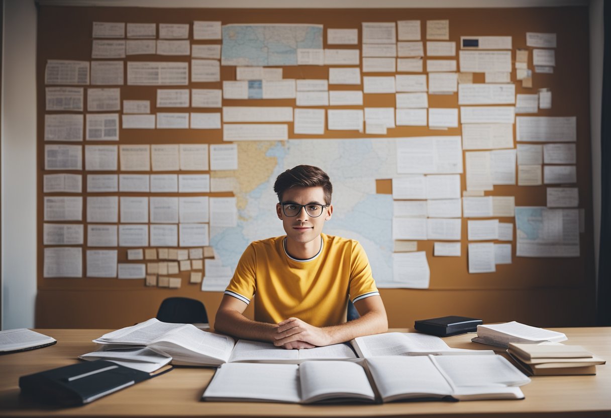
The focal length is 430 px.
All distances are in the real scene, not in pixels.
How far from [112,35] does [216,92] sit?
2.70 ft

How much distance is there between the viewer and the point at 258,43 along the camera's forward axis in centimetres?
299

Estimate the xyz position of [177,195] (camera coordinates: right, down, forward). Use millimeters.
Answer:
(-890, -96, 2980)

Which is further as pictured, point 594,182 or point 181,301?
point 594,182

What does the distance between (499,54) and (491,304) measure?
69.5 inches

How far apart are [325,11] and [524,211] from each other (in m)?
1.99

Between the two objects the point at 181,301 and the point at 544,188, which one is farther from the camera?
the point at 544,188

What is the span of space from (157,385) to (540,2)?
341 centimetres

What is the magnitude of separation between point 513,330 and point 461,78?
2.06 m

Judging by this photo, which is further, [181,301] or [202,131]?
[202,131]

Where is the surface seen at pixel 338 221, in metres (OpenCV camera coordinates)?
(0.23, 0.09, 2.96)

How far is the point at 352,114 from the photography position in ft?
9.83

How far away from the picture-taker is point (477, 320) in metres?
1.68

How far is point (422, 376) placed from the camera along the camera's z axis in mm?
1087

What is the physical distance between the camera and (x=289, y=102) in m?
2.99

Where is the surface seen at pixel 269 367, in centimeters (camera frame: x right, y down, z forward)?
(-10, 44, 120)

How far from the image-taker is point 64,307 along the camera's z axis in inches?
116

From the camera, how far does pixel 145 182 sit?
2.97 meters

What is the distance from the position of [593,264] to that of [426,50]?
1906 millimetres

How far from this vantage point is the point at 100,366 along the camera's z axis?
1.17 metres

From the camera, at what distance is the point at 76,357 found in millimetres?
1358
